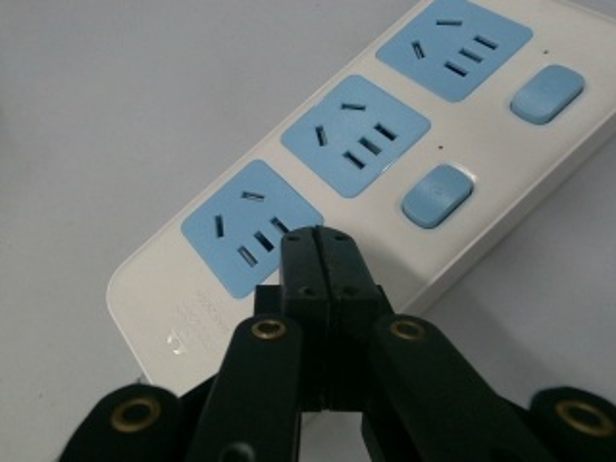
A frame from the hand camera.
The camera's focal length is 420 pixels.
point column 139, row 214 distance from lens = 172 mm
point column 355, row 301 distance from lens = 74 mm
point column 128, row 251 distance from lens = 166 mm
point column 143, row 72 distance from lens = 210 mm
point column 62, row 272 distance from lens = 169 mm
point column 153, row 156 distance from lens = 184 mm
